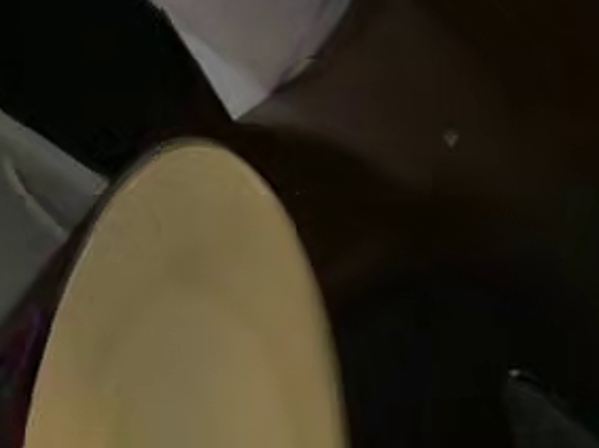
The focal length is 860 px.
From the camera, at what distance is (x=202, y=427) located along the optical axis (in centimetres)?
24.4

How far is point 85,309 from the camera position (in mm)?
304

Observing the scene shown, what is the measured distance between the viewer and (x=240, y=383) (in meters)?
0.231

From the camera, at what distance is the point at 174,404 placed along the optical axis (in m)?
0.261

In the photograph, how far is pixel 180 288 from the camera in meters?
0.269

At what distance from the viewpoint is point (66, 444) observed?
0.971 feet

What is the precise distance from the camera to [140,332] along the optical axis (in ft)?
0.936

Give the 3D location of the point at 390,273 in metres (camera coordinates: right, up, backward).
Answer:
(0.025, -0.014, -0.256)

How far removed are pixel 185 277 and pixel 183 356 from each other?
2.4cm

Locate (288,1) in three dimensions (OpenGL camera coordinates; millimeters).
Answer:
(-7, 108, -433)

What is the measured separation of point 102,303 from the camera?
0.299 metres

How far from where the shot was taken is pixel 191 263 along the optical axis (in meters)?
0.265

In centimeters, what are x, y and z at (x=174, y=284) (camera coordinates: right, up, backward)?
(-4.0, -1.9, -27.2)
